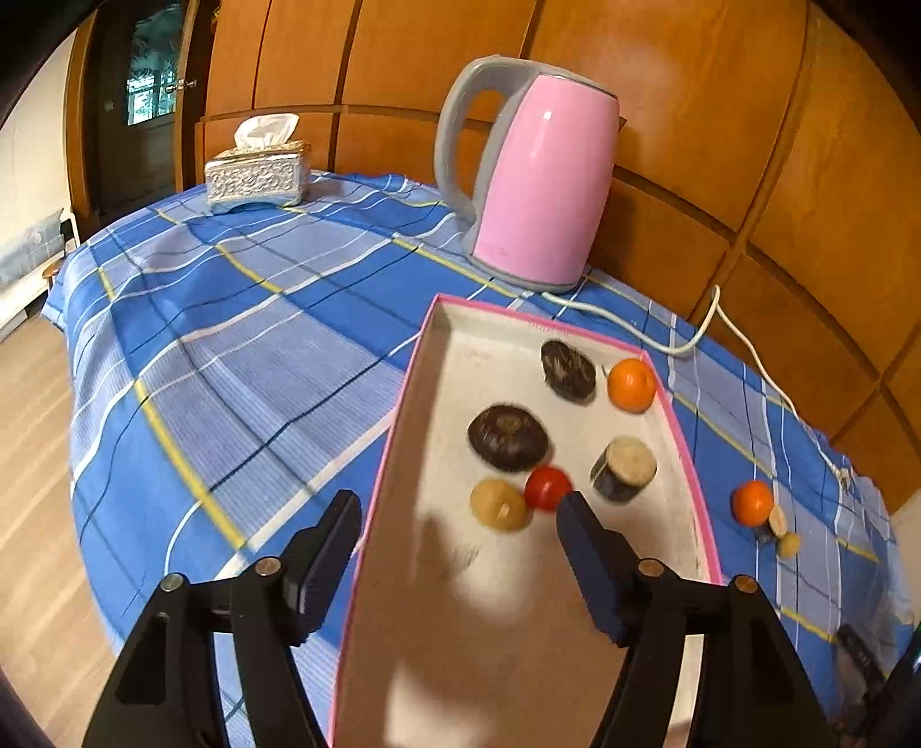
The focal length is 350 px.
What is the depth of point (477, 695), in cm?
11.3
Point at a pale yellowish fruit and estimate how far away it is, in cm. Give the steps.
Location: (498, 504)
Endpoints: (476, 519), (522, 493)
Apparent size = √((522 − 476)² + (519 − 493)²) = 53 px
Physical size ≈ 2.6 cm
Depth = focal length × physical size / apparent size = 350 × 2.6 / 53 = 17.2 cm
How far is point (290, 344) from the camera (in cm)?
24.1
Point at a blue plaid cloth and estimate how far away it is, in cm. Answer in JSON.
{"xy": [231, 346], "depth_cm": 22.6}
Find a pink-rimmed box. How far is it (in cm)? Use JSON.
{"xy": [402, 413], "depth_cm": 18.3}
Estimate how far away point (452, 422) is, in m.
0.217
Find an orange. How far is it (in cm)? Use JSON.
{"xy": [632, 384], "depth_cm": 23.8}
